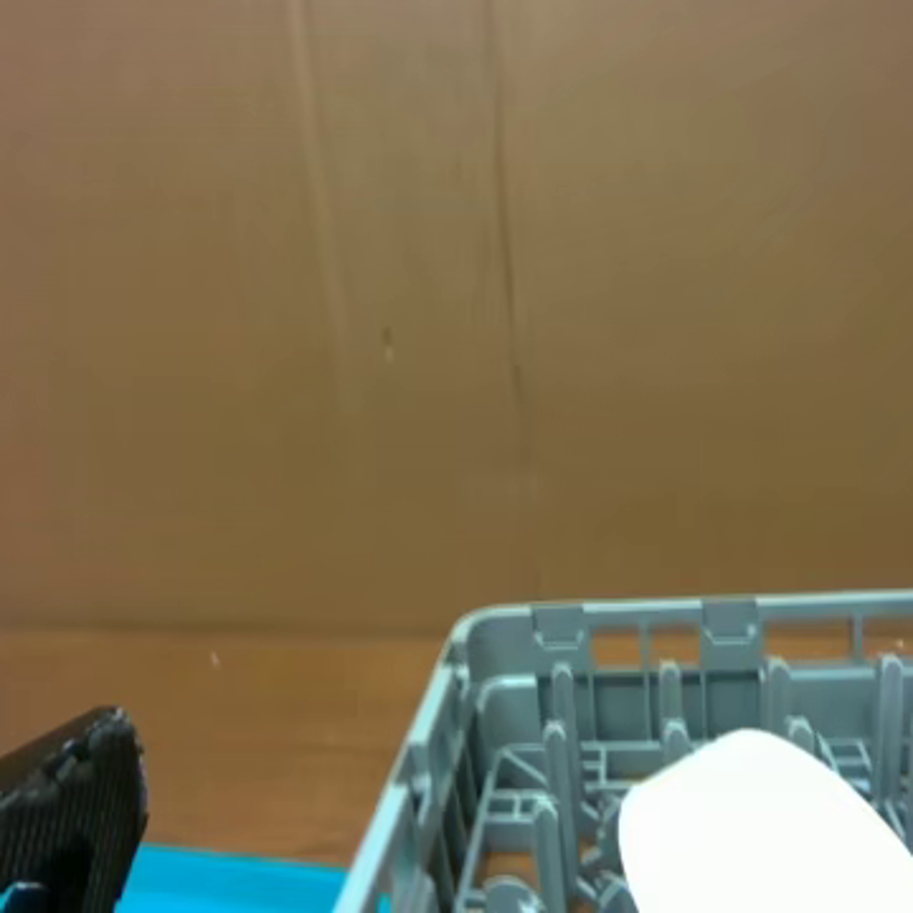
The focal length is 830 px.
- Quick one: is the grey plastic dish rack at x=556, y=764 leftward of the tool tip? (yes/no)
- No
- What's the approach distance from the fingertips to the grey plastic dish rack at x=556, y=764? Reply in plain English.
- About 20.9 centimeters, forward only.
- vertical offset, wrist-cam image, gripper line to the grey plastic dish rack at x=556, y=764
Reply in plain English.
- Should be 21.3 centimeters down.
